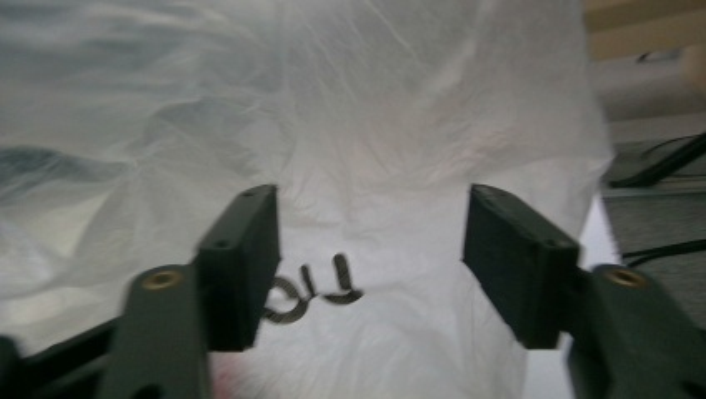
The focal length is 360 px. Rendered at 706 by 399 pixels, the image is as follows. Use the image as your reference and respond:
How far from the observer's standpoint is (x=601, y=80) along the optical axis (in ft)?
5.93

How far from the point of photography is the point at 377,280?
290 millimetres

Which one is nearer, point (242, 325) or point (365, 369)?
point (242, 325)

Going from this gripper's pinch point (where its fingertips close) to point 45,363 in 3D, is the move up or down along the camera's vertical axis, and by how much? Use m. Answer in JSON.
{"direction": "down", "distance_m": 0.022}

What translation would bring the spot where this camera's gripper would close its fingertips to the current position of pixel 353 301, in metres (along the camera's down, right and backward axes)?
(0.073, -0.008, -0.168)

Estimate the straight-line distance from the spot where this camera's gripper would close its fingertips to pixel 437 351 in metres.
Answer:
0.17

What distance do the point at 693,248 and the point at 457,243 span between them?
3.420 ft

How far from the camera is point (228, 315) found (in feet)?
0.25

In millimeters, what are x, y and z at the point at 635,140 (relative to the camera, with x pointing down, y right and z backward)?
(-224, 1080, -1371)

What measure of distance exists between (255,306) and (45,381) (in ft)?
0.12

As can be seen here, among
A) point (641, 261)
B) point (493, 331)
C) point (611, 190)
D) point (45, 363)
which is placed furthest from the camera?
point (611, 190)

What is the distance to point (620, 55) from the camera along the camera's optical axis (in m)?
1.31

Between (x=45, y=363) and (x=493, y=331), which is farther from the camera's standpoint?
(x=493, y=331)

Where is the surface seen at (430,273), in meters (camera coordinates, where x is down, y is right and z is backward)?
(0.059, 0.061, -0.285)

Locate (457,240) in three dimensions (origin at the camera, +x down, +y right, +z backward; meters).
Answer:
(0.034, 0.087, -0.301)

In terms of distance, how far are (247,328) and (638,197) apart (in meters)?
1.42

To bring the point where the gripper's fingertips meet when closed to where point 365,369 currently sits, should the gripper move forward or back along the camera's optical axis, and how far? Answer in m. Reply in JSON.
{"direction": "forward", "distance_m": 0.132}

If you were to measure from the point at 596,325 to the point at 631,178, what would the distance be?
142.8 cm

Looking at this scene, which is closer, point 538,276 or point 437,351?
point 538,276

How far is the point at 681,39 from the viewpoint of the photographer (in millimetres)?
1240

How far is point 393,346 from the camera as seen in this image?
25.0 cm

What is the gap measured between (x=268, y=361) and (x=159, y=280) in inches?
8.67

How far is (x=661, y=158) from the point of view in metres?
1.26

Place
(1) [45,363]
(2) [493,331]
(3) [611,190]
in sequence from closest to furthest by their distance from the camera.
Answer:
1. (1) [45,363]
2. (2) [493,331]
3. (3) [611,190]

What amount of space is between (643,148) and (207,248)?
1.68 meters

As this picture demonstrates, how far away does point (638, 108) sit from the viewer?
60.08 inches

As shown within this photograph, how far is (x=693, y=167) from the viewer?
3.839ft
